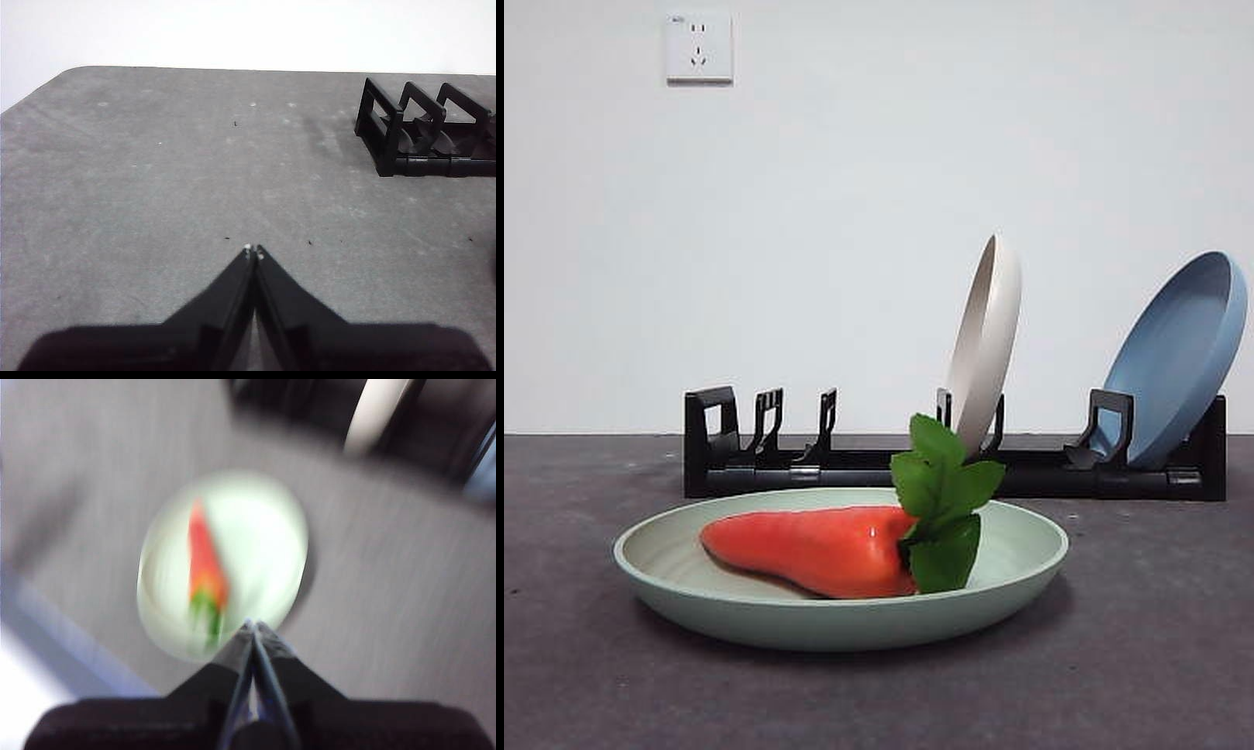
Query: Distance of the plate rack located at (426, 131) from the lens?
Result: About 42.6 cm from the camera.
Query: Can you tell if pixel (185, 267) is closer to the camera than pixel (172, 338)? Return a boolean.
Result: False
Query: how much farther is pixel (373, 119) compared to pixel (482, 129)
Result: Just about 5.9 cm.
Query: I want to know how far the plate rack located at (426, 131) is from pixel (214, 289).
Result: Estimated: 40.7 cm.
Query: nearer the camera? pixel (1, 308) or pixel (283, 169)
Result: Pixel (1, 308) is the nearer one.
